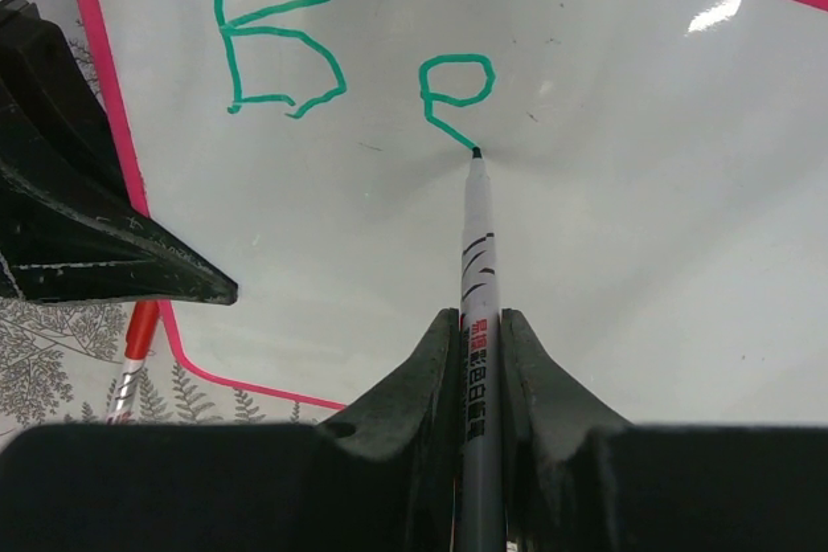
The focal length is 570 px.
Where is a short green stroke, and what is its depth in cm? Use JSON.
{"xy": [445, 58], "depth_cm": 16.4}
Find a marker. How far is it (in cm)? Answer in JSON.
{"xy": [484, 467], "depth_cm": 9.5}
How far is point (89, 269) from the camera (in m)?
0.230
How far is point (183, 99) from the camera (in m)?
0.183
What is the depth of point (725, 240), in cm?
20.3
